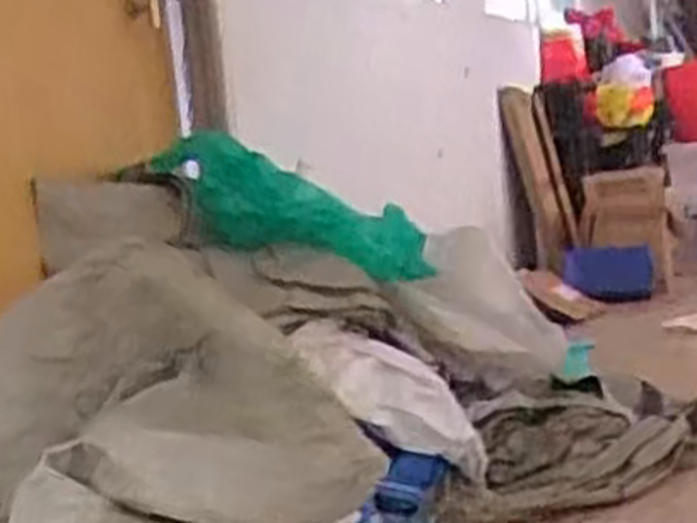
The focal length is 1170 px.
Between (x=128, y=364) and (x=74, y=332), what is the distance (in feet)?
0.248

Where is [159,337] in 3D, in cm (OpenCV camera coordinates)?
(-22.9, 9.3, 143.6)

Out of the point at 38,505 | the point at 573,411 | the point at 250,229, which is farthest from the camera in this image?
the point at 573,411

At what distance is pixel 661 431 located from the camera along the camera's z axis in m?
1.903

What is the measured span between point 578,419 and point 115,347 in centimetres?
87.0

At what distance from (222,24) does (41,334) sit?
1.149 meters

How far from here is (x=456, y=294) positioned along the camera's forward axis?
1868mm

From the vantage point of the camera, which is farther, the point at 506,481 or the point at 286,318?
the point at 506,481

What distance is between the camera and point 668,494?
1783 mm

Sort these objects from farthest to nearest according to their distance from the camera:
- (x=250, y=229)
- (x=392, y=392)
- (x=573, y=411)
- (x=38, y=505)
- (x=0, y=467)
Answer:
(x=573, y=411), (x=250, y=229), (x=392, y=392), (x=0, y=467), (x=38, y=505)

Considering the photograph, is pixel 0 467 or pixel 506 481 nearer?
pixel 0 467

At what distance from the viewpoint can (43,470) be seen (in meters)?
1.116

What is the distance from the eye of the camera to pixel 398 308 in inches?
70.20

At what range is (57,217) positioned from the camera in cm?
165.7

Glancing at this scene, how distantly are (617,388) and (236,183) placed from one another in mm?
767

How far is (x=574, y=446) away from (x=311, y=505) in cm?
82.8

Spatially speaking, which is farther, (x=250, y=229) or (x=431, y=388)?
(x=250, y=229)

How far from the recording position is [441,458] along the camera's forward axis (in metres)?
1.588

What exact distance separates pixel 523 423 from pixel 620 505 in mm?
256

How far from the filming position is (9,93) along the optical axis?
1.846 m

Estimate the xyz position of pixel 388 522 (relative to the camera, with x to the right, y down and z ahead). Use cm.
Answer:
(5.1, 33.1, 148.4)

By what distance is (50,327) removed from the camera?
1411 millimetres

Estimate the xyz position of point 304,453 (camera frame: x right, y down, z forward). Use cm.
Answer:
(-4.4, 19.5, 119.1)
